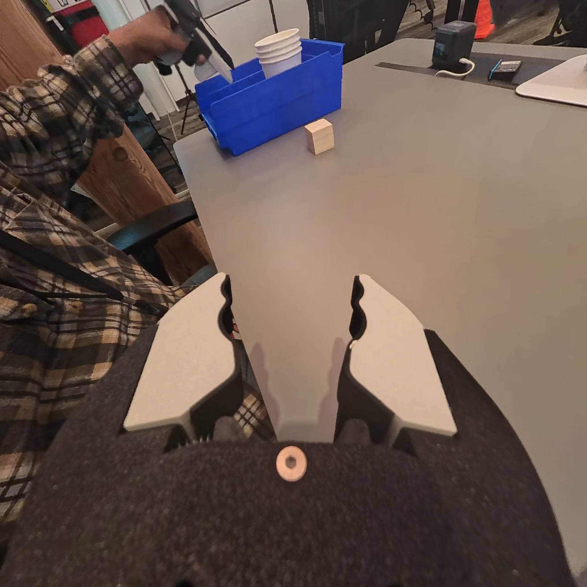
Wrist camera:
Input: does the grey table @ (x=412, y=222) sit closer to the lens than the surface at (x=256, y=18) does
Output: Yes
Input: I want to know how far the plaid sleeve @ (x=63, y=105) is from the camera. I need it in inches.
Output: 15.6 inches
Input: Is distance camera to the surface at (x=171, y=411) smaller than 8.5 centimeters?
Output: Yes
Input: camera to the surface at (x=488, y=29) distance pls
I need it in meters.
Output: 2.563 meters
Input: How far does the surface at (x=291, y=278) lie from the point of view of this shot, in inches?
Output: 11.7 inches
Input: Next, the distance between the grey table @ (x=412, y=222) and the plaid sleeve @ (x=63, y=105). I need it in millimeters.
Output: 566 millimeters
